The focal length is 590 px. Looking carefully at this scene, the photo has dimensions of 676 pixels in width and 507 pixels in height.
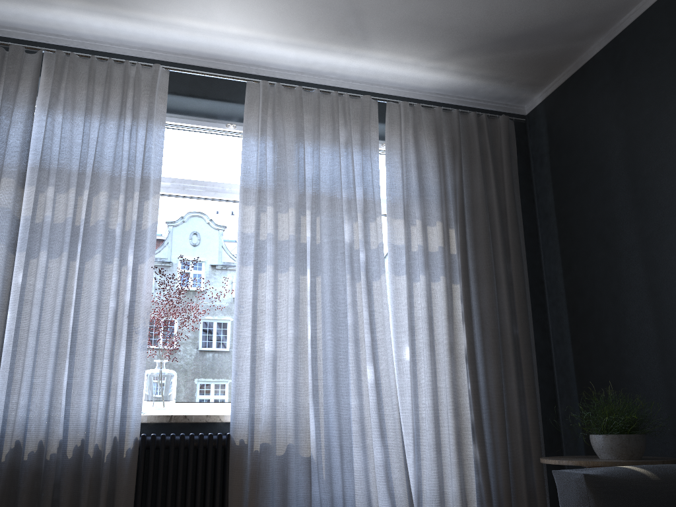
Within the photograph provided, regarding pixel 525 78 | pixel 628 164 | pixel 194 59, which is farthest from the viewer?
pixel 525 78

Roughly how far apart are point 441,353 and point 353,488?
0.89m

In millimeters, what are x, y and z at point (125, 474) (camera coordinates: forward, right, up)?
(2741, -997, -990)

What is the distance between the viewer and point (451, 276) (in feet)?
11.5

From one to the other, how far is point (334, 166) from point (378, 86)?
2.73 feet

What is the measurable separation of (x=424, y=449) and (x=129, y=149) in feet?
7.45

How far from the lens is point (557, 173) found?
3871 millimetres

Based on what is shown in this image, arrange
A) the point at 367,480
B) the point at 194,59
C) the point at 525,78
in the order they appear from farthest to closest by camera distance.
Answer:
the point at 525,78 → the point at 194,59 → the point at 367,480

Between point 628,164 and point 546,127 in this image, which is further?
point 546,127

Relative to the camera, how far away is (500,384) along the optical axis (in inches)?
133

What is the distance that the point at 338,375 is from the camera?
314cm

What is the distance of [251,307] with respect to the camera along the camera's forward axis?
3.15m

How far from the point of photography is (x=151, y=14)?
10.7ft

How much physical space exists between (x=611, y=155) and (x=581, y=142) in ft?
0.98

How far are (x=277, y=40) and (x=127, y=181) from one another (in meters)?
1.24

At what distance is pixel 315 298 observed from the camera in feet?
10.6

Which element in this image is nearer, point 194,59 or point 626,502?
point 626,502

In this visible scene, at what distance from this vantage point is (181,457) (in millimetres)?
2881

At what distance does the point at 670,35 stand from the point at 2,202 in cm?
354

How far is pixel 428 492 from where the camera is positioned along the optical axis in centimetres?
316

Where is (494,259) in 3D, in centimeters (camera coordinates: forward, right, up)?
(365, 98, 2)

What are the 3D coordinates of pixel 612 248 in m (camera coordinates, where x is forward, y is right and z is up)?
(3.34, 1.57, 0.08)
